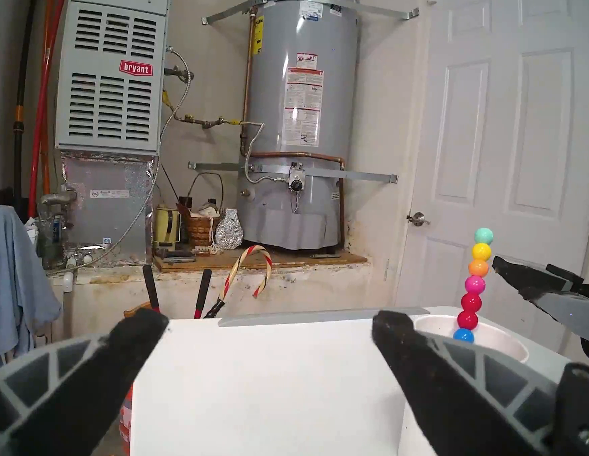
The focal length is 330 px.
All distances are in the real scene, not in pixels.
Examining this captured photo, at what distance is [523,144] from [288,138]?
39.97 inches

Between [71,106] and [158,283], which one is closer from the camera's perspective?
[71,106]

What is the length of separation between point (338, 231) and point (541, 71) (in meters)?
1.195

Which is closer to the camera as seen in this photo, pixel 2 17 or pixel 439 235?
pixel 2 17

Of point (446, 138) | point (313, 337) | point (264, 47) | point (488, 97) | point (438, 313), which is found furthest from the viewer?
point (264, 47)

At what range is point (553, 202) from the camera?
1121 millimetres

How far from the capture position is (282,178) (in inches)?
63.59

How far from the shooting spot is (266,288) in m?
1.504

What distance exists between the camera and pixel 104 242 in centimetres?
127.1

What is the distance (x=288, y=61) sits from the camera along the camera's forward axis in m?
1.602

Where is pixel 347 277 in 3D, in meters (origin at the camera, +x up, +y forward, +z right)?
(-0.266, 1.761, 0.295)

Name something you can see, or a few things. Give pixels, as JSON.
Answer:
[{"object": "water heater", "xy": [300, 118]}]

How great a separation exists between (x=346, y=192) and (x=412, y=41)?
88.3cm

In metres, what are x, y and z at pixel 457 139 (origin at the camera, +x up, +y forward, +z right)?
(0.397, 1.454, 0.735)

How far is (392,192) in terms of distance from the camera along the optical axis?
68.31 inches

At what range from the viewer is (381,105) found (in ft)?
5.859

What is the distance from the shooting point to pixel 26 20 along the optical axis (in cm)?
124.1

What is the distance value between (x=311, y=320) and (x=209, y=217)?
118.3 centimetres
